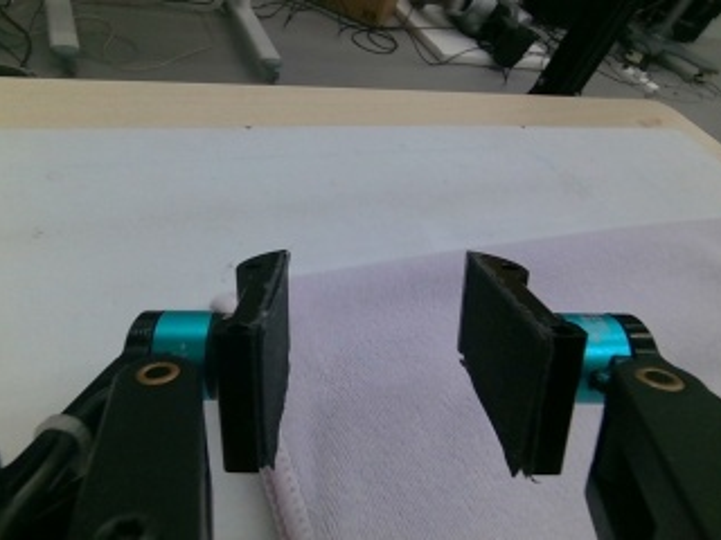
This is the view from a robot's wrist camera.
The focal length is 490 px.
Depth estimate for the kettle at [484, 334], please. This photo doesn't show any kettle.
Give a pixel on the towel, and its distance along the optical axis in inches. [641, 271], 11 inches
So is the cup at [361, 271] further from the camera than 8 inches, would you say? I can't tell, because I don't see any cup.
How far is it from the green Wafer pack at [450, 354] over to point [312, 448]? I can't spot any green Wafer pack.
